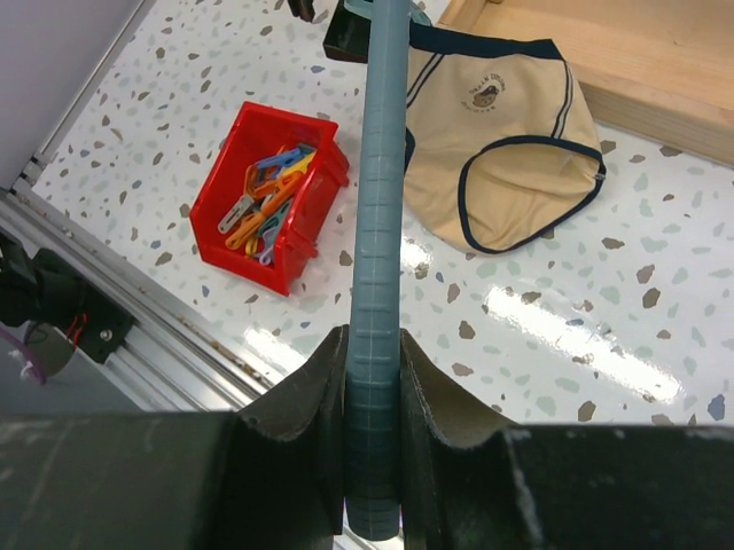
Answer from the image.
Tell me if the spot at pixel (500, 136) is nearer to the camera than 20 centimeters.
no
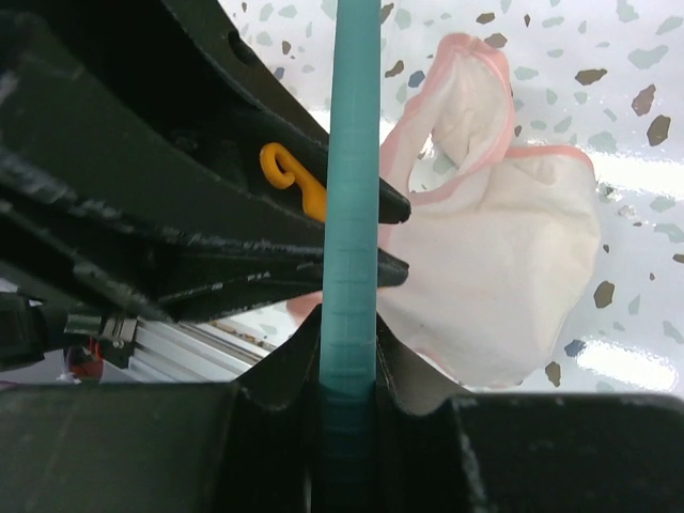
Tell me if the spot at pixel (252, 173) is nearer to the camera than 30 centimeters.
yes
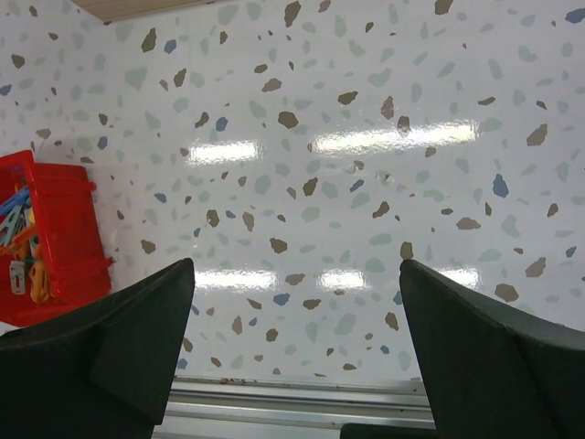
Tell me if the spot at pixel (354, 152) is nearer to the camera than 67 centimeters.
yes
